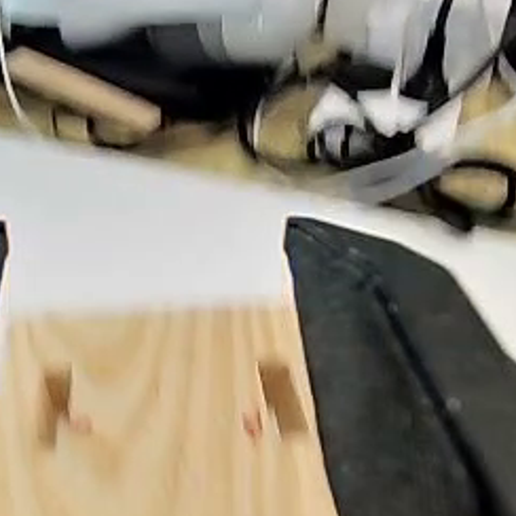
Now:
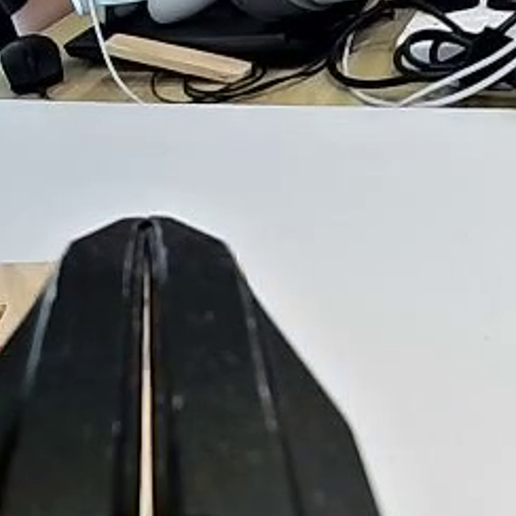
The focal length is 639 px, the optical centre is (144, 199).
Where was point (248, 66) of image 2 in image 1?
[156, 114]
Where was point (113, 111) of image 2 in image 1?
[5, 143]
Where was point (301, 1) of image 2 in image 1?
[218, 56]
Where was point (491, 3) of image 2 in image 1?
[402, 92]
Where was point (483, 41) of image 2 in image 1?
[394, 143]
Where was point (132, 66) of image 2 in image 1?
[33, 95]
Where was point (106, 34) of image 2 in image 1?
[9, 49]
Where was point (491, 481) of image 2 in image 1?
out of view
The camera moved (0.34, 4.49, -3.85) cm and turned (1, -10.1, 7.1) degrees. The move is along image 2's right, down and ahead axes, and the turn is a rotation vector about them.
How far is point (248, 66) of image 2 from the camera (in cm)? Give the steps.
Same point in image 1: (156, 114)
Lens distortion: small
Corrected for the turn = (156, 114) rotated by (-1, 10.1, -7.1) degrees = (260, 116)
Parallax in y = 116 - 66 = 50 px
Pixels from centre = 116 - 199 = -83 px
Depth = (focal length * move down - pixels from centre * move ahead) / parallax = (639 * 4.49 - (-83) * (-3.85)) / 50 = (2869.11 - 319.55) / 50 = 2549.56 / 50 = 51.0 cm
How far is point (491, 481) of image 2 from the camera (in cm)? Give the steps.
Same point in image 1: out of view, so can't triangulate
Depth by eye ≈ 20.4 cm
